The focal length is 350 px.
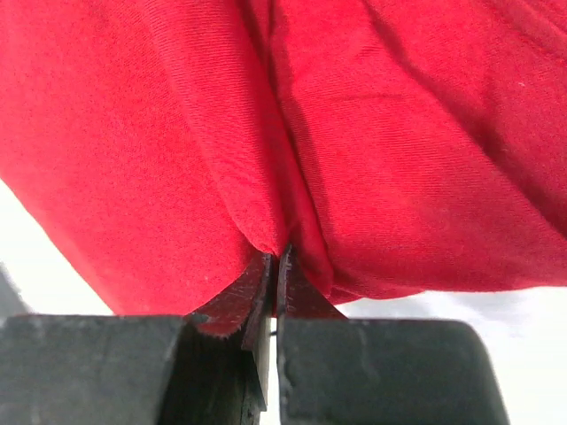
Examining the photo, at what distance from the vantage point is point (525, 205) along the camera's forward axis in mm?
107

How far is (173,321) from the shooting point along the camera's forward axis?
3.4 cm

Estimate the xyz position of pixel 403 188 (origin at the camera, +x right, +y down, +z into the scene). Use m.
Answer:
(0.039, -0.008, 0.120)

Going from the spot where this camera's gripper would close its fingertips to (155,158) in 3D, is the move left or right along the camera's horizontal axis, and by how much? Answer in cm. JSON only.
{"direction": "left", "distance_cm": 5.6}

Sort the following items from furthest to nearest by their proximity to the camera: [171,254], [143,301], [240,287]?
[143,301]
[171,254]
[240,287]

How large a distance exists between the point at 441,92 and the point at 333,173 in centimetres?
4.5

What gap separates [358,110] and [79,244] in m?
0.18

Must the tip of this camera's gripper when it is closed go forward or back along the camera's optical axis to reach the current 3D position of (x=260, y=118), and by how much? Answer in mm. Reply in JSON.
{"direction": "back", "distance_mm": 21}

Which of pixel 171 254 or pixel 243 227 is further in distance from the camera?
pixel 171 254

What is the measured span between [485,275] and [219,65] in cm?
12.0

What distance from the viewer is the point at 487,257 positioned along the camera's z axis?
11.7 centimetres

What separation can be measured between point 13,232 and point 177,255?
208 mm

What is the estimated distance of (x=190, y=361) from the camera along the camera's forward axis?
0.04 meters

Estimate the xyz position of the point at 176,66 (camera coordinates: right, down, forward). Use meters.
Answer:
(-0.043, -0.054, 0.131)

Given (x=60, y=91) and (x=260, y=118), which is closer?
(x=260, y=118)

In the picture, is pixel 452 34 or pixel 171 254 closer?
pixel 452 34

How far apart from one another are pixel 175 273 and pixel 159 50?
3.98 inches

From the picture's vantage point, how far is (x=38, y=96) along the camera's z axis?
0.587 feet

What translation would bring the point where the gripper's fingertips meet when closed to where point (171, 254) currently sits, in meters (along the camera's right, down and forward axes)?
(-0.053, 0.003, 0.021)

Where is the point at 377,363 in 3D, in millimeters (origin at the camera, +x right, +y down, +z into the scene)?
(8, 14, 31)

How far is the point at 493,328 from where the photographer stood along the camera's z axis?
132 mm

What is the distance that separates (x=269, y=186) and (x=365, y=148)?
0.123 ft

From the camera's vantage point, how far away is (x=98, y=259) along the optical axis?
202 mm

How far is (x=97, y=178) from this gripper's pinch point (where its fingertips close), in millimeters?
106

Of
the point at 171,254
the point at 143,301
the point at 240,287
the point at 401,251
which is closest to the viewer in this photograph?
the point at 240,287

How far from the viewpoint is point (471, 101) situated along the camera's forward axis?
0.11m

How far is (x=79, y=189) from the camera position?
0.620ft
